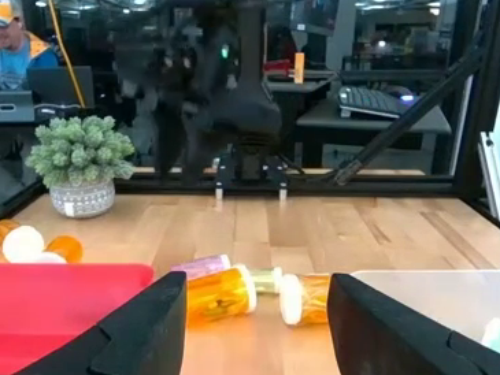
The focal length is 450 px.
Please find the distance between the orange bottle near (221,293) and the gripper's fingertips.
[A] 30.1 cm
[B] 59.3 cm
[A] 30.1 cm

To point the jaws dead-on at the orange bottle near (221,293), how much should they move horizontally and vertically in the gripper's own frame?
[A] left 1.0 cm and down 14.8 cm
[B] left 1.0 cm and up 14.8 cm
[A] left 1.0 cm and down 14.8 cm

